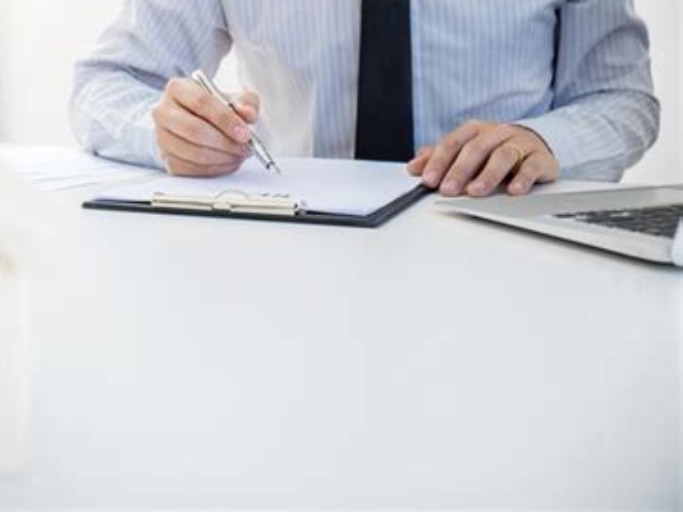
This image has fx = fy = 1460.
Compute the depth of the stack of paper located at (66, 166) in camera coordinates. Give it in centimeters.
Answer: About 133 centimeters
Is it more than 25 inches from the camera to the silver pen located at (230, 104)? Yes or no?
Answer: Yes
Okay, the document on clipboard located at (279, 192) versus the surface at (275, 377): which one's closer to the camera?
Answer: The surface at (275, 377)
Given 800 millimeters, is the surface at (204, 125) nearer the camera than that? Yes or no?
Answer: No
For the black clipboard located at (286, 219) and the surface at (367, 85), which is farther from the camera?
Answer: The surface at (367, 85)
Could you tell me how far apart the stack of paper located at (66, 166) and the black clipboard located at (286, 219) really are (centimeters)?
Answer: About 35 centimeters
